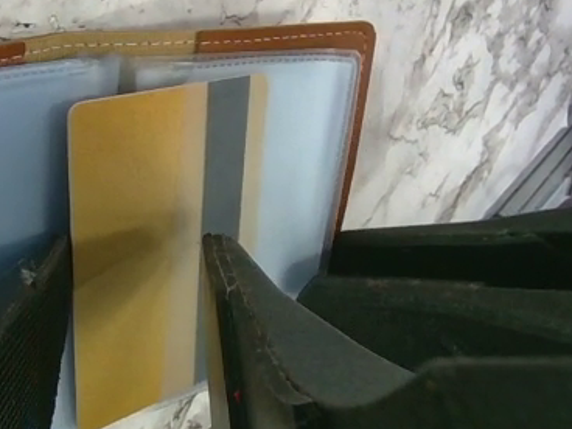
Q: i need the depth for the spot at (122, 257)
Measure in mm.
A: It's roughly 148 mm from the lens.
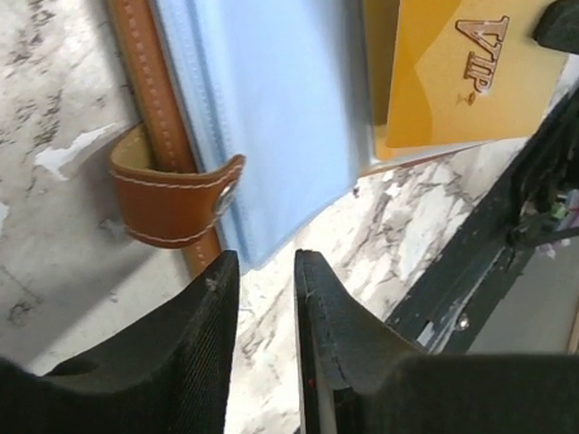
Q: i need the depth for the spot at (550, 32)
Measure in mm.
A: It's roughly 154 mm from the lens.
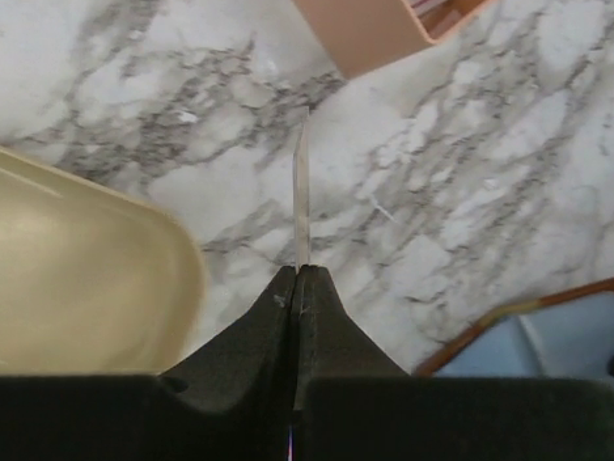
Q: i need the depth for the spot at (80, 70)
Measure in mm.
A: It's roughly 272 mm from the lens.
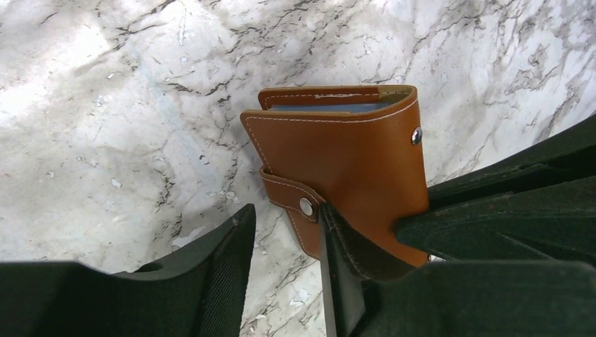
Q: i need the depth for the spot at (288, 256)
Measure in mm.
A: It's roughly 196 mm from the lens.
